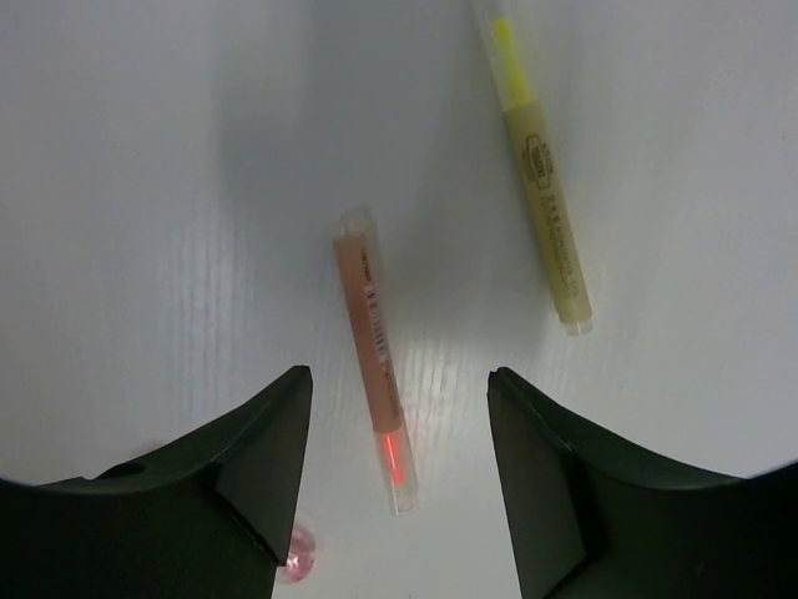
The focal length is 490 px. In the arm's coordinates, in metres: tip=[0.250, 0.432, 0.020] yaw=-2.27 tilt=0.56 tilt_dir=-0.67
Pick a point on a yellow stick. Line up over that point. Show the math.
Yellow stick: pixel (540, 181)
Where the gripper would land: (401, 333)
Gap right in the image ≈ 0.047 m
Gap up in the image ≈ 0.056 m
Image right, in the arm's axes = (cos(yaw), sin(yaw)) = (cos(-2.27), sin(-2.27)) = (-0.644, -0.765)
Image up, in the arm's axes = (-sin(yaw), cos(yaw)) = (0.765, -0.644)
Move = gap right × image right + gap up × image up = 0.047 × (-0.644, -0.765) + 0.056 × (0.765, -0.644) = (0.013, -0.072) m
New position = tip + move = (0.250, 0.432) + (0.013, -0.072) = (0.263, 0.360) m
Distance to move = √(0.013² + (-0.072)²) = 0.073 m
Lined up before the move (within 0.02 m)? 0.073 ≥ 0.02, so no
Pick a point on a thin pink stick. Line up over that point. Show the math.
Thin pink stick: pixel (373, 362)
Where the gripper would land: (401, 333)
Gap right in the image ≈ -0.010 m
Gap up in the image ≈ -0.008 m
Image right, in the arm's axes = (cos(yaw), sin(yaw)) = (cos(-2.27), sin(-2.27)) = (-0.644, -0.765)
Image up, in the arm's axes = (-sin(yaw), cos(yaw)) = (0.765, -0.644)
Move = gap right × image right + gap up × image up = -0.010 × (-0.644, -0.765) + (-0.008) × (0.765, -0.644) = (0.000, 0.013) m
New position = tip + move = (0.250, 0.432) + (0.000, 0.013) = (0.250, 0.445) m
Distance to move = √(0.000² + 0.013²) = 0.013 m
Lined up before the move (within 0.02 m)? 0.013 < 0.02, so yes
